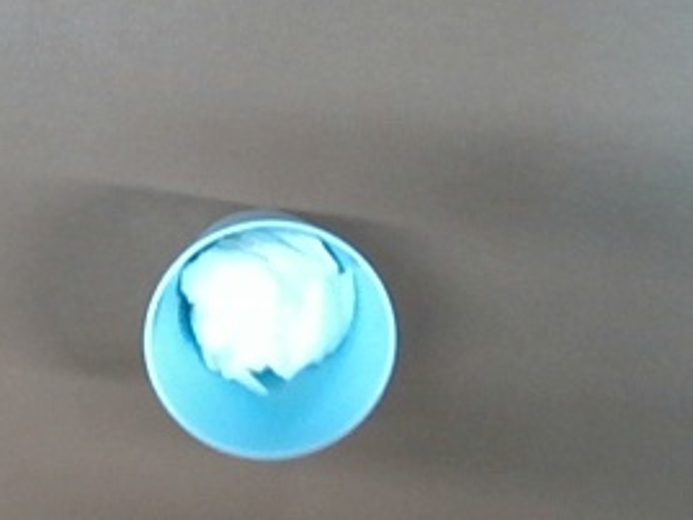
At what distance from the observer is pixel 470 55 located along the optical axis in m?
0.379

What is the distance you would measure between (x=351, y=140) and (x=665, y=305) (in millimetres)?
137

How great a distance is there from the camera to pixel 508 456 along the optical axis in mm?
415

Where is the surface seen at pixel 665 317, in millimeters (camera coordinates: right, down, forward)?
(120, 23, 409)

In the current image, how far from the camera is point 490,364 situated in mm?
405

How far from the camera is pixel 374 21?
0.372 m

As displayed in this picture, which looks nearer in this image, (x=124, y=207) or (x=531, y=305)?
(x=124, y=207)

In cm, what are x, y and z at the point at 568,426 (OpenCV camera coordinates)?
(8.6, 6.7, 41.4)

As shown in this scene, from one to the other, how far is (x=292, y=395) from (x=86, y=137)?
123 mm

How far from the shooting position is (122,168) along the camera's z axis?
37.0 centimetres

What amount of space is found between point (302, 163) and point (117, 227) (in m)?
0.074

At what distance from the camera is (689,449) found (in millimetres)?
423

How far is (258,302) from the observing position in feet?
1.140

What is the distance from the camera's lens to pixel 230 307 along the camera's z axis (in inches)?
13.71

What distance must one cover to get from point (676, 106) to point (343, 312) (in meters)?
0.146

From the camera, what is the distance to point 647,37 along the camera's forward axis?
0.385 m

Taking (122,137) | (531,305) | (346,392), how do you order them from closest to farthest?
(346,392) → (122,137) → (531,305)

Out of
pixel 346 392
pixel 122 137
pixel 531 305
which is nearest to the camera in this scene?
pixel 346 392

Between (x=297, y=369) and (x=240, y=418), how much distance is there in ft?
0.093

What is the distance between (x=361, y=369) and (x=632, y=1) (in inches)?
6.53

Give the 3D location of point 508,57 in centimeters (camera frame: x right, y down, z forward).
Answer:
(5.6, -7.2, 38.1)

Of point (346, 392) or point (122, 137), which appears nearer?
point (346, 392)
